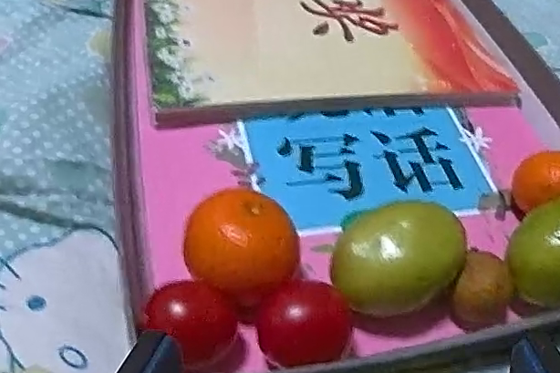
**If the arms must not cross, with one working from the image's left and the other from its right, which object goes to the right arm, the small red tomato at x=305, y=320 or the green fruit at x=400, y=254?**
the green fruit

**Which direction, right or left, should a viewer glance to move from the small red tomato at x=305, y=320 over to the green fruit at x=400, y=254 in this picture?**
right

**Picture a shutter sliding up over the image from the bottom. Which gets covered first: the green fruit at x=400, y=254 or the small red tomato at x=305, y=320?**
the small red tomato

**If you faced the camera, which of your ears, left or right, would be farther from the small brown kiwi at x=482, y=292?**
right

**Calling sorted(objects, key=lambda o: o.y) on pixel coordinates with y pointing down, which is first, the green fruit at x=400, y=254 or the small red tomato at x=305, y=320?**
the green fruit

